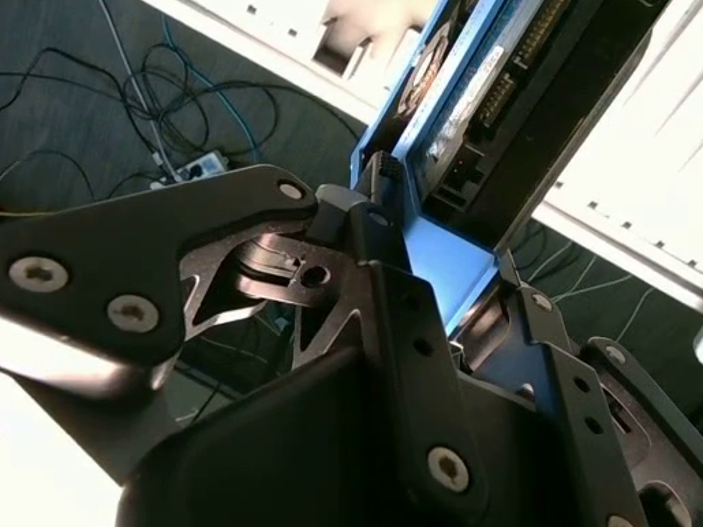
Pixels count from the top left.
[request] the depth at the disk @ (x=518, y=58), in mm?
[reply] The distance from the camera to the disk @ (x=518, y=58) is 121 millimetres.
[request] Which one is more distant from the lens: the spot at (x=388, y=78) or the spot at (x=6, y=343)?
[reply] Of the spot at (x=388, y=78) and the spot at (x=6, y=343), the one with the larger depth is the spot at (x=388, y=78).
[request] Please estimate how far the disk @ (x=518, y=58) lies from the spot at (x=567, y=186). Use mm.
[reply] The distance separating the disk @ (x=518, y=58) and the spot at (x=567, y=186) is roughly 409 millimetres.
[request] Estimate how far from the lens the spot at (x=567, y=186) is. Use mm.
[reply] Judging by eye, the spot at (x=567, y=186) is 495 millimetres from the camera.
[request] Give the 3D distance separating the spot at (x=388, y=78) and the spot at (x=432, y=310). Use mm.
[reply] The direct distance between the spot at (x=388, y=78) and the spot at (x=432, y=310) works out to 402 millimetres.
